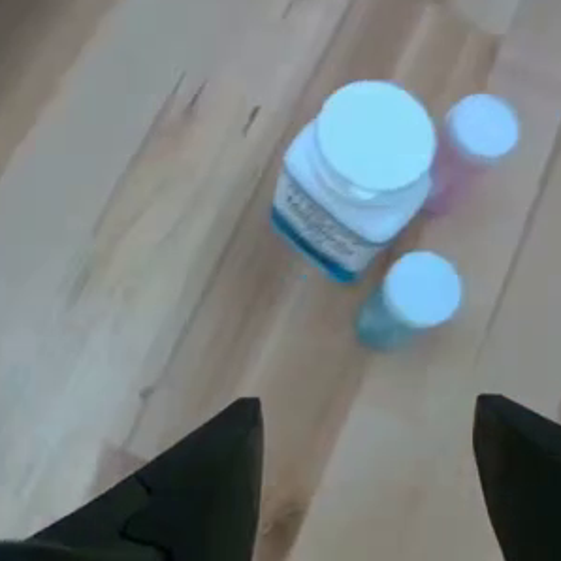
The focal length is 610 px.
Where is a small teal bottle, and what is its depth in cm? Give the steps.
Location: (413, 302)
Edges: (385, 281), (431, 328)
Span in the image = √((431 − 385)² + (328 − 281)²) = 66 px
Actual span ≈ 2.2 cm
Distance = focal length × actual span / span in the image = 610 × 2.2 / 66 = 20.3 cm
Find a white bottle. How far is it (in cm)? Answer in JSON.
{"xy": [354, 183], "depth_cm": 18.9}
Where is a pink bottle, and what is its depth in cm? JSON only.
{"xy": [480, 132], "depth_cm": 22.6}
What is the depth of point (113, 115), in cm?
26.9
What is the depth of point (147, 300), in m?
0.253
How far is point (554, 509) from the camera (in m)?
0.078
